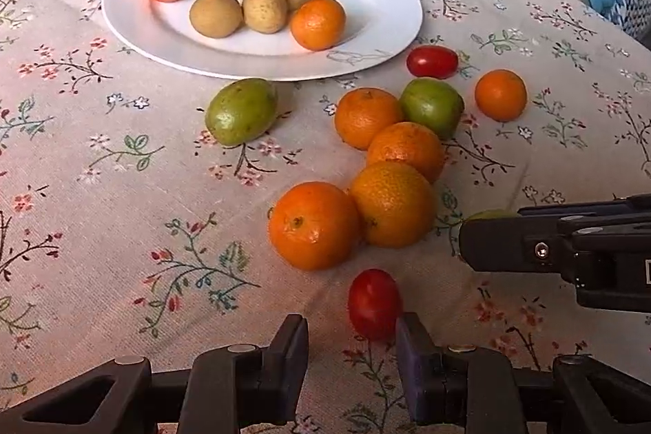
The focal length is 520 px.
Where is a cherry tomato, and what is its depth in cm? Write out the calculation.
Position in the image: (375, 302)
Endpoints: (372, 341), (377, 269)
Span in pixels = √((377 - 372)² + (341 - 269)²) = 72 px
True span ≈ 2.6 cm
Distance = focal length · true span / span in pixels = 520 · 2.6 / 72 = 18.8 cm
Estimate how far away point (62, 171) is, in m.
0.20
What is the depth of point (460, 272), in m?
0.21
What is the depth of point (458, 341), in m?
0.19
